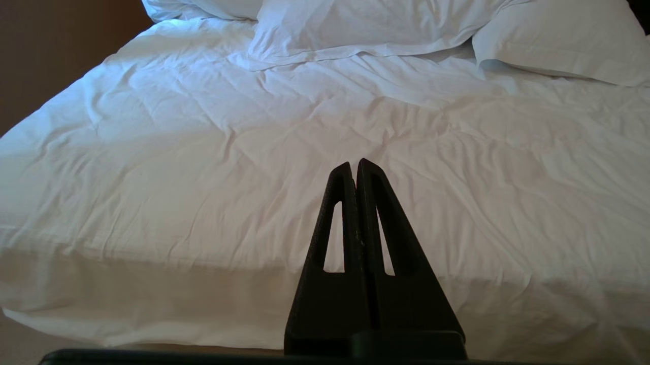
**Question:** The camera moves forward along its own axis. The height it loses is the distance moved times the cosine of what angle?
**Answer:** around 46°

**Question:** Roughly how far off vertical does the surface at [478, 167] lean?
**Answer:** around 90°

